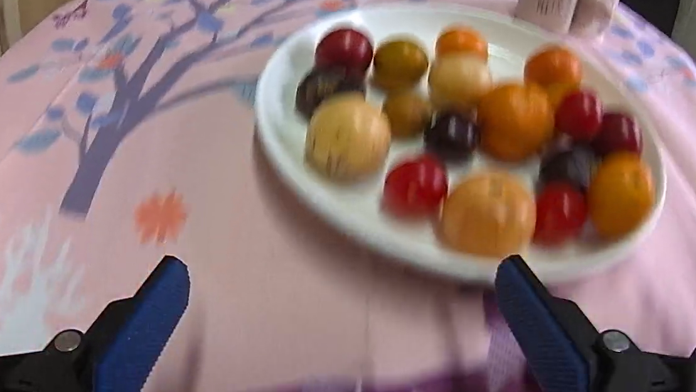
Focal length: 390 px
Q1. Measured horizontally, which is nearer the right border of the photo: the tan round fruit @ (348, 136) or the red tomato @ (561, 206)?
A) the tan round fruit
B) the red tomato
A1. B)

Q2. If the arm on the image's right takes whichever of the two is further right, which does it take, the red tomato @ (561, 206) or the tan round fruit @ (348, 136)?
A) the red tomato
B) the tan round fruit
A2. A)

